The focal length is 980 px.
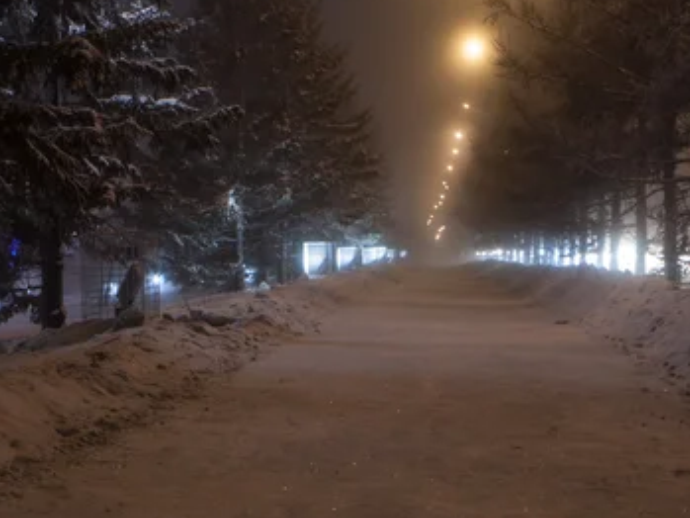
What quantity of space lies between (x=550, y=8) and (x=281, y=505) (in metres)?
19.7

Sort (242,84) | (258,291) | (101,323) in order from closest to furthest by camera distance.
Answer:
(101,323) → (258,291) → (242,84)

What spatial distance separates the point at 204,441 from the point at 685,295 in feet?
36.9

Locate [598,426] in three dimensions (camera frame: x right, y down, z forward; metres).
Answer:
(2.50, 1.66, 9.46)

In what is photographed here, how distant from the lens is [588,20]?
21.9 meters

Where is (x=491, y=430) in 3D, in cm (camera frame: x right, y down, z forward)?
(141, 165, 932)

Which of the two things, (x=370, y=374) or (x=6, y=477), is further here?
(x=370, y=374)

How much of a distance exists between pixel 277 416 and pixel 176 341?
4388 mm

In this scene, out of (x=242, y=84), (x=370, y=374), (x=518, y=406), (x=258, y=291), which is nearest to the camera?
(x=518, y=406)

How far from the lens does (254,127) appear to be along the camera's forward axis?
33721 mm

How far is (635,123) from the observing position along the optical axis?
25.9 m

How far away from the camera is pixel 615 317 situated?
20.5 m

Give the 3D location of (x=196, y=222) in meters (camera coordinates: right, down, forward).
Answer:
(-4.97, -1.23, 33.72)

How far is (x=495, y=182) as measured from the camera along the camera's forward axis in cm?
3928

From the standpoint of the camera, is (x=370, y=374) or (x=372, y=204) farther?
(x=372, y=204)

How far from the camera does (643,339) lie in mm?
16929

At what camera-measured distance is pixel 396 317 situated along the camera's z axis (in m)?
25.9

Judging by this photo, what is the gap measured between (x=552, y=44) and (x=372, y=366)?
12447mm

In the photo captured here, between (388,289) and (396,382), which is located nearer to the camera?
(396,382)

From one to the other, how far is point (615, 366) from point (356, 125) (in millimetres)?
39578

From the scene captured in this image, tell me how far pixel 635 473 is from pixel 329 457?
2505mm

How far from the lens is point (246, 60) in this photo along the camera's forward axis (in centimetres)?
3482

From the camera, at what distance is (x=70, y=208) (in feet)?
57.5
